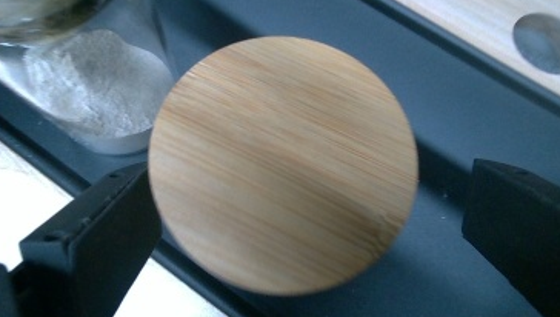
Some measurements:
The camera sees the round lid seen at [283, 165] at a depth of 8.3 centimeters.
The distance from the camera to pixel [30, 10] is 7.7 centimeters.
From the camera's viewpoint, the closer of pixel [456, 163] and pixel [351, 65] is pixel [351, 65].
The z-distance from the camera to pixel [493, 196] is 8.0 centimeters.
